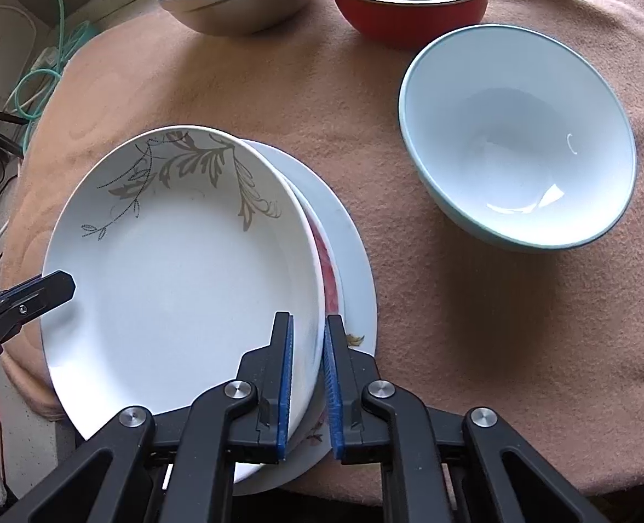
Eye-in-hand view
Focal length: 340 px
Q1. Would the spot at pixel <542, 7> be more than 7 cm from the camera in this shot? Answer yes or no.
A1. Yes

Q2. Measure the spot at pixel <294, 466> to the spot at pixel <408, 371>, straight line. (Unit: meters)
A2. 0.072 m

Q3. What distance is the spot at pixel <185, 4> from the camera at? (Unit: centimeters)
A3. 16.4 cm

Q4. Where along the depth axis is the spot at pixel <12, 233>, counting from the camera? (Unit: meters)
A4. 0.275 m

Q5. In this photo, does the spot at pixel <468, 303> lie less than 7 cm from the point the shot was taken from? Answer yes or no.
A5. No

